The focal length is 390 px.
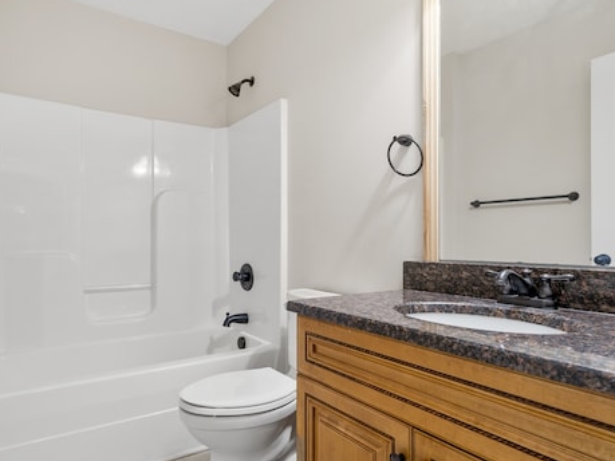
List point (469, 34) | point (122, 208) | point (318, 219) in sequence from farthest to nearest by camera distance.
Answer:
point (122, 208) > point (318, 219) > point (469, 34)

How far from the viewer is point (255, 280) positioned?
248 cm

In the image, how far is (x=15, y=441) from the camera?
1.50m

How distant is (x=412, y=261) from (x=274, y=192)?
1.03 meters

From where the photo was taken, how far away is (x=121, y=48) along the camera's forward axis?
254 centimetres

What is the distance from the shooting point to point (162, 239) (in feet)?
8.47

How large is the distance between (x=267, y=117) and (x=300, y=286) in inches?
40.8

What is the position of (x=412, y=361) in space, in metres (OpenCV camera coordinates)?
(0.22, 0.28, 0.87)

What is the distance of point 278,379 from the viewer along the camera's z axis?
67.4 inches

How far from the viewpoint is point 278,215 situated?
2.28 meters

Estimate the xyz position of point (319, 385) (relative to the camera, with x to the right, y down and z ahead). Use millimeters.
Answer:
(31, 445, 1123)

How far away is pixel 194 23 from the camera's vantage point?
266cm

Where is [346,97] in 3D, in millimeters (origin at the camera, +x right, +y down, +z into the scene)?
(175, -630, 1925)

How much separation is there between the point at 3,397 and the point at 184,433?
82cm

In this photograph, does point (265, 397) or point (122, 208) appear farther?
point (122, 208)

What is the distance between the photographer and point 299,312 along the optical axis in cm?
119

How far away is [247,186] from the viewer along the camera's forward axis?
2.61m

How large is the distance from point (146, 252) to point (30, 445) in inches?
50.0

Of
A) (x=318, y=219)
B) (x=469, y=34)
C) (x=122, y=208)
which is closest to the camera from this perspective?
(x=469, y=34)

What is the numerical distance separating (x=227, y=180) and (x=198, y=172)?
0.21m

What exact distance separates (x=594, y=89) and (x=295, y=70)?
4.75 ft

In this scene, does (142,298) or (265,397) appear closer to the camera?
(265,397)

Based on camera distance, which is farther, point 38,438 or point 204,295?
point 204,295
